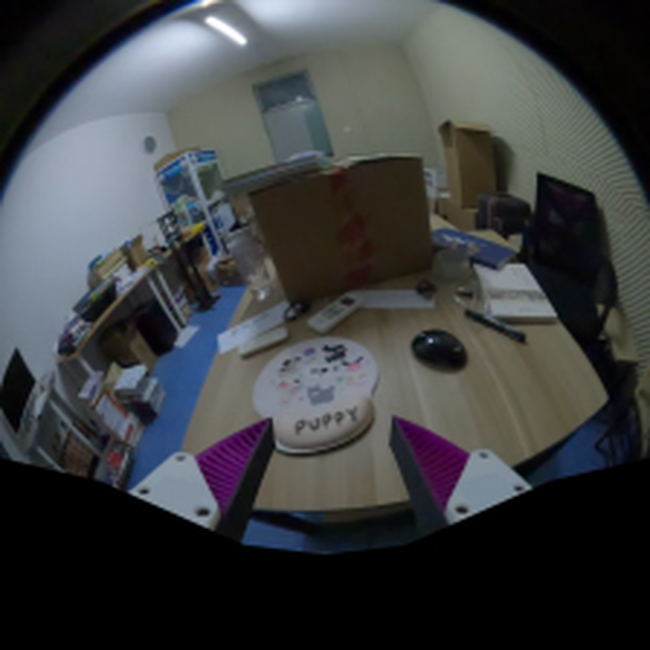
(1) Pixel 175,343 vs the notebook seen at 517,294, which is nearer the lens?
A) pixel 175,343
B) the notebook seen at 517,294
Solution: B
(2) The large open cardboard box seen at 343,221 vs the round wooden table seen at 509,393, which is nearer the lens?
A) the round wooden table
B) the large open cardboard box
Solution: A
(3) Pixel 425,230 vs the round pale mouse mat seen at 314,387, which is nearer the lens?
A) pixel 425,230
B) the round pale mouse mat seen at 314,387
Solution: B
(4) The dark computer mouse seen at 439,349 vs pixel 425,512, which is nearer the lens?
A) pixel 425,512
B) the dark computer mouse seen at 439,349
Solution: A
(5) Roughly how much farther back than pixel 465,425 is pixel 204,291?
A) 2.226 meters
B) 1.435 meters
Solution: A
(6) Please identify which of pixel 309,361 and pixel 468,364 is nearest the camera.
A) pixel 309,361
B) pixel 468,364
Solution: B
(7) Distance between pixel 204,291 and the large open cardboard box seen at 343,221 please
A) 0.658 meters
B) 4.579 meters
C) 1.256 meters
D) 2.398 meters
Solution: D
